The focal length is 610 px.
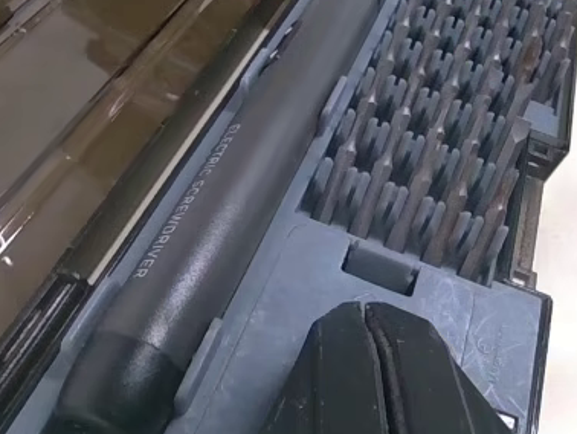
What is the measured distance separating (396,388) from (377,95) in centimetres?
9.5

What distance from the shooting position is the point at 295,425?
2.57 inches

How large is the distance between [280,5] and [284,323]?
10.7 centimetres

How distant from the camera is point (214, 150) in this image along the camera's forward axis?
12.6 cm

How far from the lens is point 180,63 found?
16.0cm

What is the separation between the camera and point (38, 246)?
0.378 ft

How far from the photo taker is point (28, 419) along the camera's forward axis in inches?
3.56

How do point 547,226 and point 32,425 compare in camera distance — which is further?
point 547,226

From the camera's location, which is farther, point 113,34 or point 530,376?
point 113,34

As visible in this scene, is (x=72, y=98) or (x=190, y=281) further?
(x=72, y=98)

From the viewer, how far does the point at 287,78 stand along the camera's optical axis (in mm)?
139

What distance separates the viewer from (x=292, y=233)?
119 mm

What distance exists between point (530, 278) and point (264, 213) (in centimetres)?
5.6

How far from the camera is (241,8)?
0.18m

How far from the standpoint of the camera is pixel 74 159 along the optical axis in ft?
0.43

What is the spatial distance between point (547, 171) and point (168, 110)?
0.09 meters

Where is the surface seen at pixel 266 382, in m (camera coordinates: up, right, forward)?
(-0.027, -0.004, 0.097)

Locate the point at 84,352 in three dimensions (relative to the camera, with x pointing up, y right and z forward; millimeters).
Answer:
(-21, -32, 93)

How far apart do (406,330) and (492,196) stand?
0.196 feet

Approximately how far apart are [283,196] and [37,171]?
0.05m

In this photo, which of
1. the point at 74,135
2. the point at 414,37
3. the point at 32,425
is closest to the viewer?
the point at 32,425

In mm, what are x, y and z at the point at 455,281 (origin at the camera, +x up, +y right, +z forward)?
(-13, 32, 115)

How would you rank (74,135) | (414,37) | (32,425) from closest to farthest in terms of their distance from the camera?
1. (32,425)
2. (74,135)
3. (414,37)
